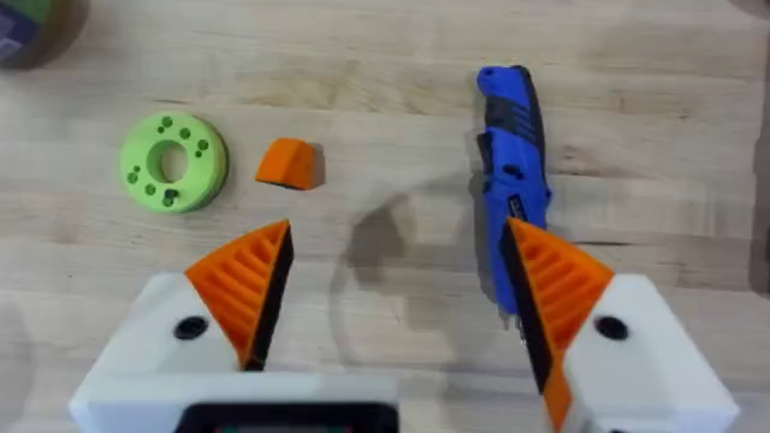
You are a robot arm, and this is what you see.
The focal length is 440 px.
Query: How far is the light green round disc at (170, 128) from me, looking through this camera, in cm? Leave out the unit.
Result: 38
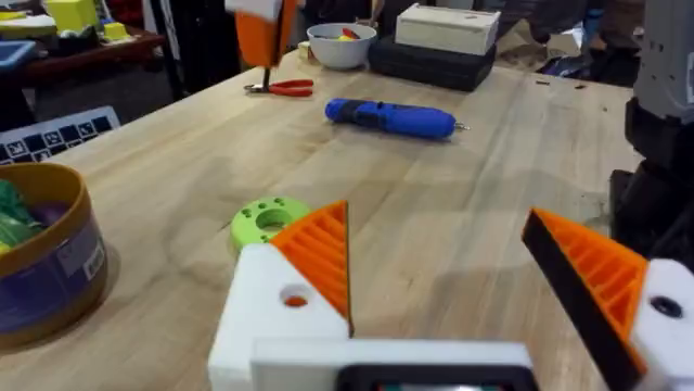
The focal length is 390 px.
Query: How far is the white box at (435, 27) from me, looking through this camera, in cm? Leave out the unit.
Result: 79
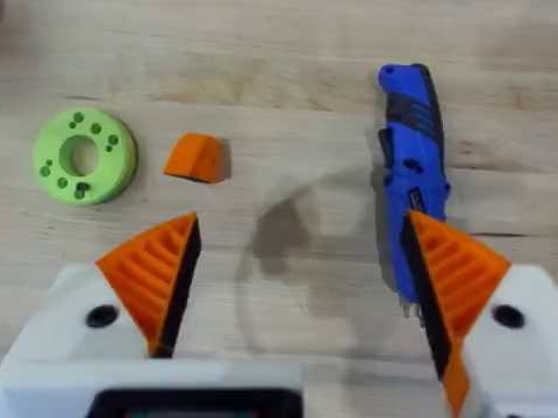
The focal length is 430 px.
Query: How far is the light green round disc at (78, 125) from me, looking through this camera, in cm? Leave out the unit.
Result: 38
